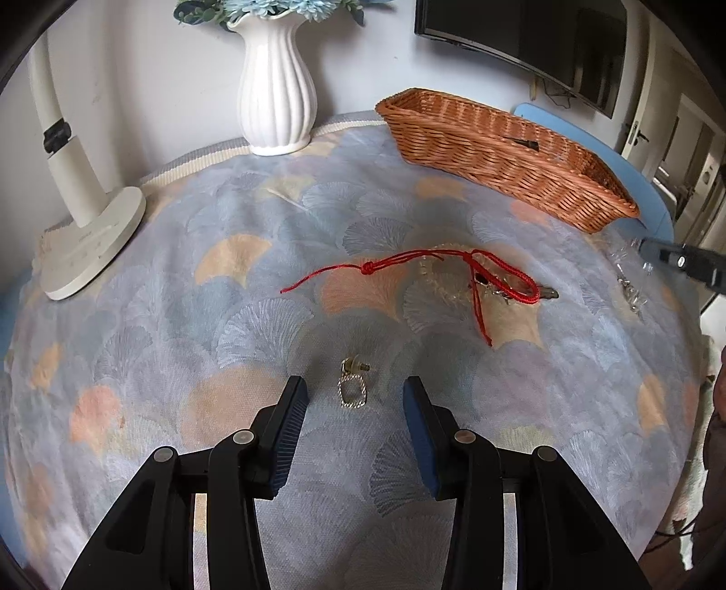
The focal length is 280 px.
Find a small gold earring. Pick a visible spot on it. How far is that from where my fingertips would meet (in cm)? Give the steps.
Where the fingertips would meet: pixel (356, 383), depth ≈ 13.1 cm
Small gold earring: pixel (351, 386), depth ≈ 13.0 cm
Ahead = object depth - fingertip depth = 13.0 - 13.1 = -0.1 cm
Right of the fingertips ≈ -0.2 cm
Down from the fingertips ≈ 0.2 cm
Total distance = sqrt(ahead^2 + right^2 + down^2) = sqrt((-0.1)^2 + (-0.2)^2 + 0.2^2) = 0.3 cm
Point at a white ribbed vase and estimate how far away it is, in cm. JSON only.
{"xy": [277, 100], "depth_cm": 21.4}
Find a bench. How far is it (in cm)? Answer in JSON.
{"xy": [181, 317], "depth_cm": 14.8}
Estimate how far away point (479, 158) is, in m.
0.217
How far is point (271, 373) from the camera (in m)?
0.132
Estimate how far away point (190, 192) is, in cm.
23.2
